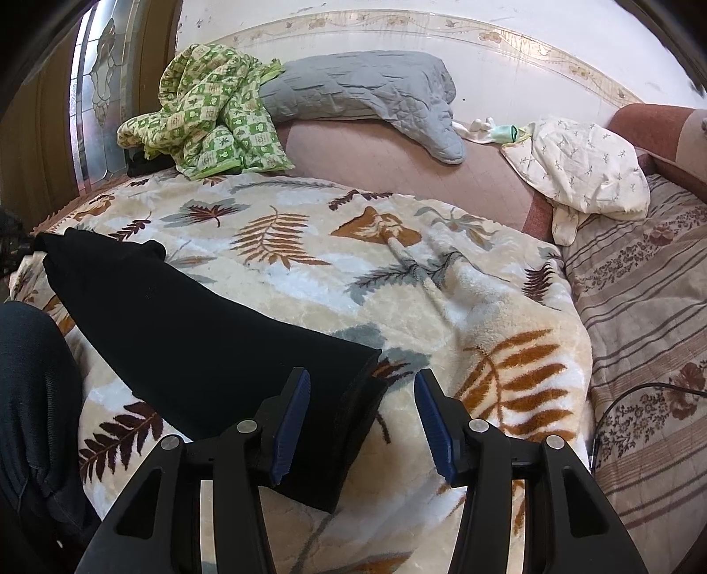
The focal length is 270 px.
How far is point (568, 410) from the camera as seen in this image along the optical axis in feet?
0.447

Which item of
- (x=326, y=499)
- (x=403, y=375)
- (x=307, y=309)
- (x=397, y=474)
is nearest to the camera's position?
(x=326, y=499)

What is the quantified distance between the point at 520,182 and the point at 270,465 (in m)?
0.650

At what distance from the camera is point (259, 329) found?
0.205 metres

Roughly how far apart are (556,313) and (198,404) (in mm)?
287

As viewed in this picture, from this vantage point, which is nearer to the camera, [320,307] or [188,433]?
[188,433]

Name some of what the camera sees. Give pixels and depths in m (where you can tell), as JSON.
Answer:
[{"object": "cream leaf-print blanket", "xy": [442, 283], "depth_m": 0.309}, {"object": "pants", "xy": [199, 336]}]

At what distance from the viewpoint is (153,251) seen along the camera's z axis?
279 mm

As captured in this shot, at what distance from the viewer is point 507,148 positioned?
0.473 meters

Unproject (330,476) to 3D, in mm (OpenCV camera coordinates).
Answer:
(-17, 101, 137)

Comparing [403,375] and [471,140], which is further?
[471,140]

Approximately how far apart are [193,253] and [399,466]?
1.148ft

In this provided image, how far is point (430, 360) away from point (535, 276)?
0.270m

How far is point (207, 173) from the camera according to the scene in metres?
0.531

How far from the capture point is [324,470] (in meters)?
0.138

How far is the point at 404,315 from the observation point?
277mm

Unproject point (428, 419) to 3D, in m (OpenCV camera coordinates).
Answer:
(0.025, 0.042, 0.092)

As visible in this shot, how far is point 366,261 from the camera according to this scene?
350 millimetres
